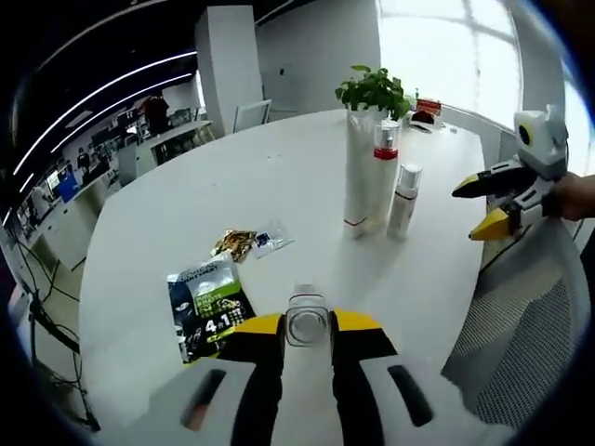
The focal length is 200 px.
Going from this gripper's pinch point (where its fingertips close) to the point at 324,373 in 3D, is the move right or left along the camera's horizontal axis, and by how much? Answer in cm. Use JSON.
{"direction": "right", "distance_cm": 2.6}

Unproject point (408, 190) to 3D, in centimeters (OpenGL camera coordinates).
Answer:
(14.0, 4.3, -23.0)

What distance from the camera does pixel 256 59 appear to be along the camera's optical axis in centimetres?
214.7

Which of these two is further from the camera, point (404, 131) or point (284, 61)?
point (284, 61)

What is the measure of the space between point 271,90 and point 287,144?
10.601 feet

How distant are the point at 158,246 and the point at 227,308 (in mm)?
234

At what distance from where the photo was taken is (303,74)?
2476mm

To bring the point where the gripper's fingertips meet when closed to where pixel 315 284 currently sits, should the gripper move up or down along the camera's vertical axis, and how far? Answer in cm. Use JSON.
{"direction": "down", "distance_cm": 3.1}

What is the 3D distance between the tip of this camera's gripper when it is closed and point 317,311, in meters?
0.017

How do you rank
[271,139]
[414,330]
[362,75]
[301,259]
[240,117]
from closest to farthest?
[414,330] < [301,259] < [271,139] < [240,117] < [362,75]

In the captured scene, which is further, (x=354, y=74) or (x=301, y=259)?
(x=354, y=74)

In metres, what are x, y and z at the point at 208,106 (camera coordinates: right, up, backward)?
(-1.433, 1.781, -2.384)

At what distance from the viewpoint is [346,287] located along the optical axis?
0.240 meters

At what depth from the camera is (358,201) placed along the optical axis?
255 millimetres

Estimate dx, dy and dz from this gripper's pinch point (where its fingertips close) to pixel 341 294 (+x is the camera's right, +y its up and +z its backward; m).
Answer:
(0.052, -0.040, -0.110)

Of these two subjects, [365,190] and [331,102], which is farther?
[331,102]

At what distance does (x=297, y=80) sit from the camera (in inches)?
102.90

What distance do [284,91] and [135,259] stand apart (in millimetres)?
3520

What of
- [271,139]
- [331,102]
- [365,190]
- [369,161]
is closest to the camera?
[369,161]

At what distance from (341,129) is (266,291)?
82.9 centimetres

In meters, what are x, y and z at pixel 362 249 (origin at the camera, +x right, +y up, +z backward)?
(0.091, -0.041, -0.286)

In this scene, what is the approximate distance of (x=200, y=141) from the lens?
294.3 centimetres

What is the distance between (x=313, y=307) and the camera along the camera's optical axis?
0.381 feet

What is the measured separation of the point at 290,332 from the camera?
0.109 meters

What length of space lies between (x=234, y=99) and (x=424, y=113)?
2440 mm

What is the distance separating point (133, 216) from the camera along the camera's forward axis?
433mm

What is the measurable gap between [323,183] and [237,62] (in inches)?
112.50
